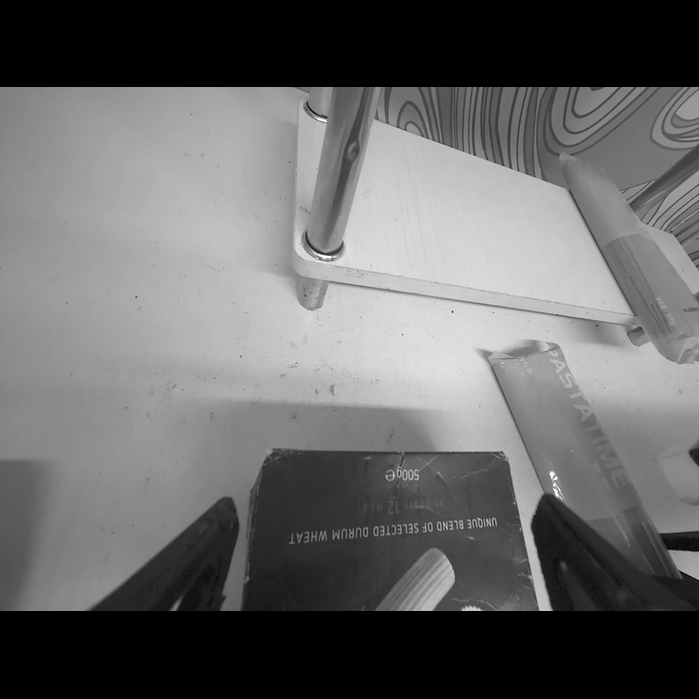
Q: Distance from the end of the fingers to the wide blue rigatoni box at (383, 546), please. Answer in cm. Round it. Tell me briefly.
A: Straight-line range from the fingertips to the wide blue rigatoni box at (383, 546): 6 cm.
